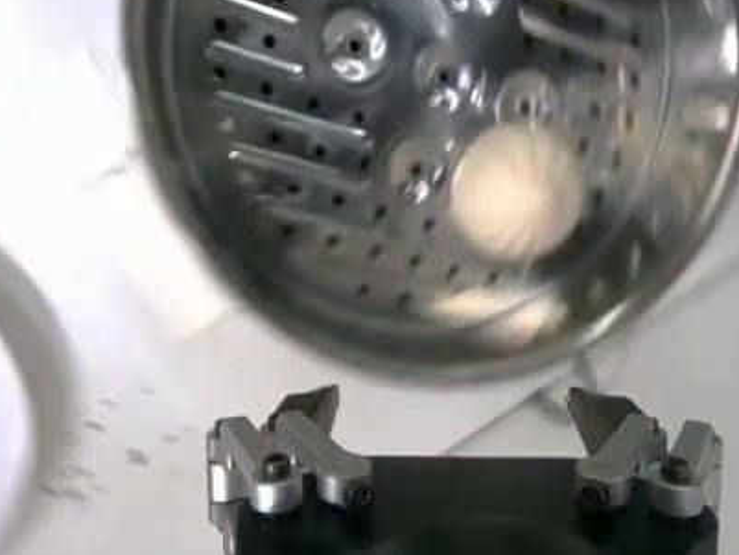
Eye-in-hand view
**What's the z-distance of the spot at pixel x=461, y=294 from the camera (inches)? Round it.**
That's 14 inches.

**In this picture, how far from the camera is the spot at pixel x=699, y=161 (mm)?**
Around 294 millimetres.

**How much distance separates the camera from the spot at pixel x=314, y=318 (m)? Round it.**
Looks like 0.28 metres.

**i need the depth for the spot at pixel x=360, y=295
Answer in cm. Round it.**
I'd estimate 35 centimetres.

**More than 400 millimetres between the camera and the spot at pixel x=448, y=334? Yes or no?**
No.

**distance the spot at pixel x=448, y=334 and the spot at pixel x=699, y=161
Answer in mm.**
Close to 158 millimetres.

